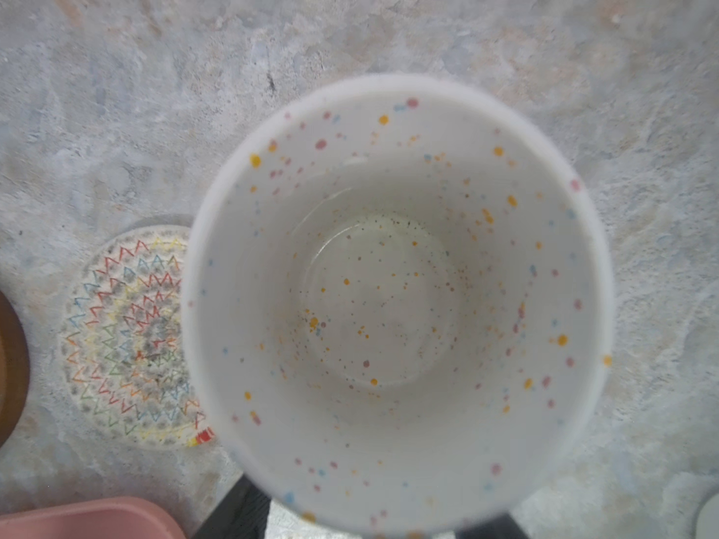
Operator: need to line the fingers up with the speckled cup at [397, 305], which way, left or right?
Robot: That's right.
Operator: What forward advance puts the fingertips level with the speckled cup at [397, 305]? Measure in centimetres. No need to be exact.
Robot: Around 7 centimetres to go.
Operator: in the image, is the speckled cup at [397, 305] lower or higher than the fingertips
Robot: The speckled cup at [397, 305] is higher in the image.
